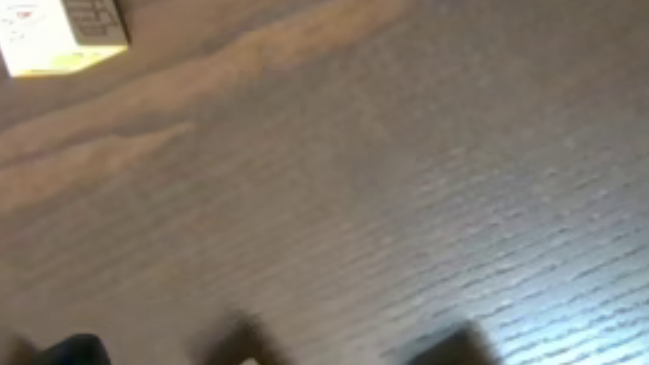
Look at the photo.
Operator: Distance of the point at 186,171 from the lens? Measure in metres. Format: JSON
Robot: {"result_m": 0.304}
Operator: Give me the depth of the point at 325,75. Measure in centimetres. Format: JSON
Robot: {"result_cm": 27.5}
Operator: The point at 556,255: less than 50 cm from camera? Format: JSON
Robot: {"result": true}
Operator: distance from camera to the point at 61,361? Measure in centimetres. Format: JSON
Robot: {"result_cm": 9.5}
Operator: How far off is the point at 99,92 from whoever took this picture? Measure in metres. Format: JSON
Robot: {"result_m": 0.313}
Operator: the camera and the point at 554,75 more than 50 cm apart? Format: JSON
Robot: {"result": false}
